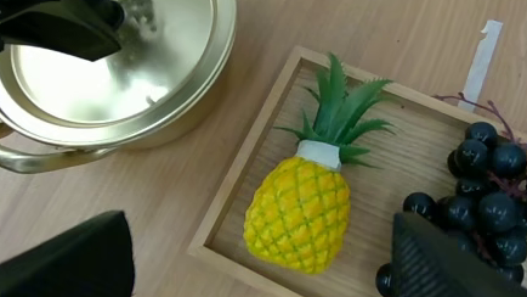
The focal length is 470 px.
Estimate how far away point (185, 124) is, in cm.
32.4
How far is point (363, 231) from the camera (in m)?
0.307
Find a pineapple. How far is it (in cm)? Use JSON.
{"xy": [296, 217], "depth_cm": 25.7}
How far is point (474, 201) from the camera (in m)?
0.274
